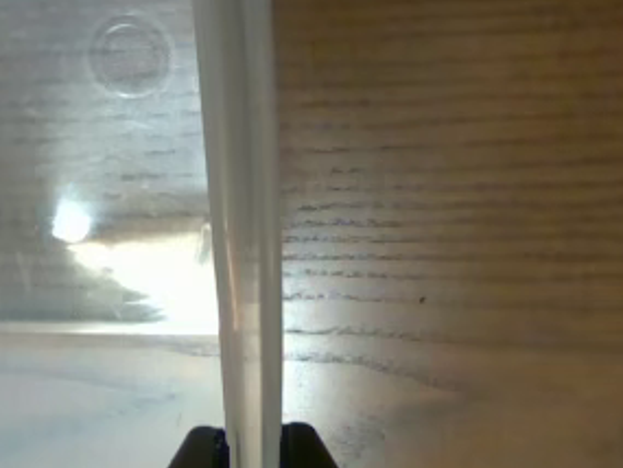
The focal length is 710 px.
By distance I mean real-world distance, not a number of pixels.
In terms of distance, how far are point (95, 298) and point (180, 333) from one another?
26 mm

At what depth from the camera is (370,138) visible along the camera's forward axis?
0.177 m

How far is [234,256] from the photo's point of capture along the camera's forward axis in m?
0.191

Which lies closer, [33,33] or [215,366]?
[33,33]

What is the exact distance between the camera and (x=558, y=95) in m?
0.171

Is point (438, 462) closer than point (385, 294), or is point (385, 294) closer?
point (385, 294)

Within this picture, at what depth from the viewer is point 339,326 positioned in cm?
20.0

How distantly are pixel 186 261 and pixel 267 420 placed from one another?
0.058 meters

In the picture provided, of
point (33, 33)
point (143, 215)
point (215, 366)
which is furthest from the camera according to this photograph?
point (215, 366)

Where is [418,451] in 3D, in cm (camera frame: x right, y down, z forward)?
(3.1, 6.5, 21.9)

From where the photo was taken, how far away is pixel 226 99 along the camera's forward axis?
0.172 m

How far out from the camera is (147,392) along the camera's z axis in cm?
21.2

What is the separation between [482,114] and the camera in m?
0.173

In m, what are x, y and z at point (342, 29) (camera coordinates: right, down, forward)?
(0.007, -0.047, 0.165)

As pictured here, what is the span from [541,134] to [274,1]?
0.071 metres

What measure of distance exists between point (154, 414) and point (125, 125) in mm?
92

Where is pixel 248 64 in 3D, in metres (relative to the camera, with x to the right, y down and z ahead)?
(-0.016, -0.041, 0.169)

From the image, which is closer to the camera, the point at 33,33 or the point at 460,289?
the point at 33,33

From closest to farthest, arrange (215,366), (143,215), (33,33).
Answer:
(33,33) → (143,215) → (215,366)

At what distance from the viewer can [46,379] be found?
0.211 m

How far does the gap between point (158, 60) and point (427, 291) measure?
9.3 cm

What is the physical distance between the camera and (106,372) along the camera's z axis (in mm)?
210
